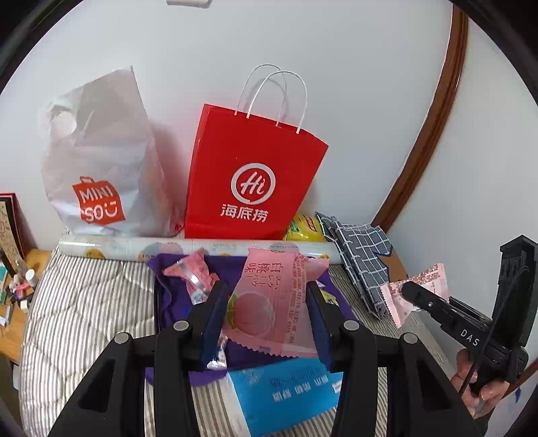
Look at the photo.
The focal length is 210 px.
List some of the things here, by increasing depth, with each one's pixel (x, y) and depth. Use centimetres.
1. blue box: [273, 398], 17.2 cm
2. purple cloth: [175, 304], 28.6 cm
3. rolled plastic sheet: [138, 249], 30.7 cm
4. red paper bag: [250, 175], 36.4 cm
5. yellow snack bag: [302, 227], 53.3 cm
6. gray checkered fabric: [359, 246], 55.1 cm

